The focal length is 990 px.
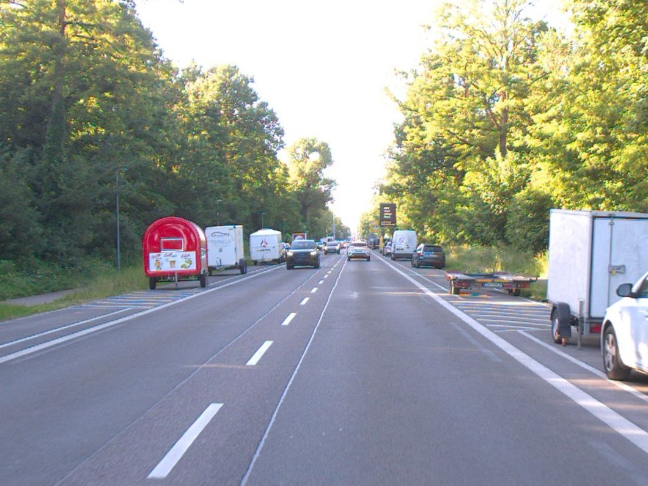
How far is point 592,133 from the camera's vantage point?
38151mm

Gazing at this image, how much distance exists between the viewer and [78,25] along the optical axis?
42.4 meters

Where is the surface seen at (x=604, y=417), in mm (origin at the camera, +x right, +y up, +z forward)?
(2531, -1496, 8778)

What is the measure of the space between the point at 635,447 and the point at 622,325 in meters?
3.81

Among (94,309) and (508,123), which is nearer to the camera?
(94,309)

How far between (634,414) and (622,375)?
2.33m

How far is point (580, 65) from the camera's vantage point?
141ft

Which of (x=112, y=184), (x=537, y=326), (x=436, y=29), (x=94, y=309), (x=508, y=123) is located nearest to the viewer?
(x=537, y=326)

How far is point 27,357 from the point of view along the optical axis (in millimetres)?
14262

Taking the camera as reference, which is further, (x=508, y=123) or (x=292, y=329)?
(x=508, y=123)

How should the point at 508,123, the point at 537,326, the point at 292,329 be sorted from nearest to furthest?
the point at 292,329, the point at 537,326, the point at 508,123

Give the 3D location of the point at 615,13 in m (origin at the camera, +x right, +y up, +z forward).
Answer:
(8.35, 6.27, 27.80)

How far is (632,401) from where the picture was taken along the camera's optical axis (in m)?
9.72

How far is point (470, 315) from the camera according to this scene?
21342 millimetres

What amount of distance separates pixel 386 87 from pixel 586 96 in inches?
1252

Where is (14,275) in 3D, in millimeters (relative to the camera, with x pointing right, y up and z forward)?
(-10902, -1096, 35569)

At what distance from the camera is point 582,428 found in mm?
8257

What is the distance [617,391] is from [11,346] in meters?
9.95

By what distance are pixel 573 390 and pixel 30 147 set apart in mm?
36718

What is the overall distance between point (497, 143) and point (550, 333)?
62382 millimetres

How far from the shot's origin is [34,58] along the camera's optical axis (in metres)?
42.1

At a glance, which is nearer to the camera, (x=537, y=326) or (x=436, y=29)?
(x=537, y=326)

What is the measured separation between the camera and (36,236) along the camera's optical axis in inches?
1463
